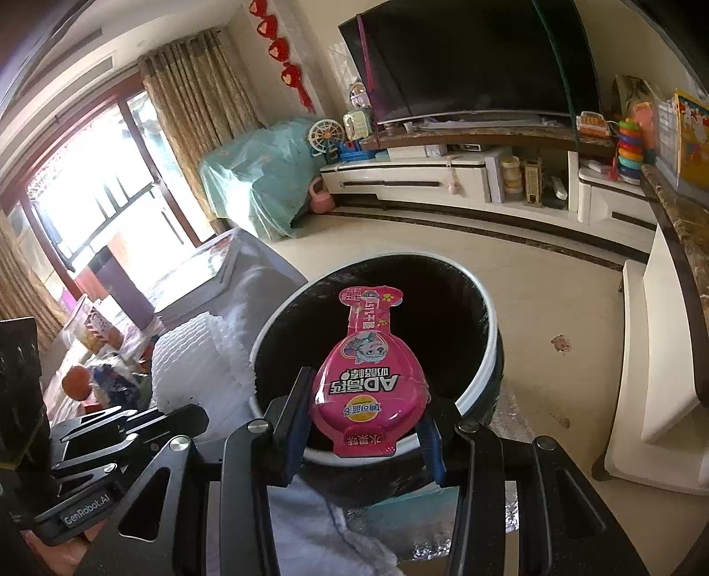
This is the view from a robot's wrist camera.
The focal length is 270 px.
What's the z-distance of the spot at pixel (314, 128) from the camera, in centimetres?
145.1 cm
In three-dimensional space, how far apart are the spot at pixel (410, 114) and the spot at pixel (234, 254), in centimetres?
118.1 cm
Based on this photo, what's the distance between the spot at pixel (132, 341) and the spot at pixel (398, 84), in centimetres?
145.3 cm
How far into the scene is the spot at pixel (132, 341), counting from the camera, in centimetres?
40.2 cm
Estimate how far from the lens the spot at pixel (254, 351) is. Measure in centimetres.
21.6 cm
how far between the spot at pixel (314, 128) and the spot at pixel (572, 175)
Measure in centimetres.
145.7 cm
